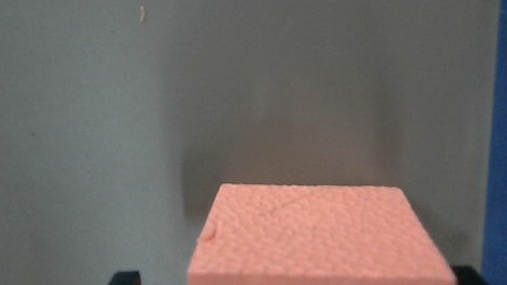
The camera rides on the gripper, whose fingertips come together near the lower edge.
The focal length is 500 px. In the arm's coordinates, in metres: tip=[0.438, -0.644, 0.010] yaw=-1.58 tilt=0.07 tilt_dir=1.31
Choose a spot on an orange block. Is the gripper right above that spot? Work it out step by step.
Orange block: at (304, 270)
Going straight down, the gripper lands at: (290, 261)
Offset right in the image ~ 0.004 m
Offset up in the image ~ 0.024 m
Image right, in the arm's axes = (cos(yaw), sin(yaw)) = (cos(-1.58), sin(-1.58)) = (-0.009, -1.000)
Image up, in the arm's axes = (-sin(yaw), cos(yaw)) = (1.000, -0.009)
Move = offset right * image right + offset up * image up = 0.004 * (-0.009, -1.000) + 0.024 * (1.000, -0.009) = (0.024, -0.004) m
Goal = tip + move = (0.438, -0.644) + (0.024, -0.004) = (0.462, -0.648) m
Distance to move = sqrt(0.024**2 + (-0.004)**2) = 0.024 m
Lined up (within 0.02 m)? 0.024 >= 0.02, so no
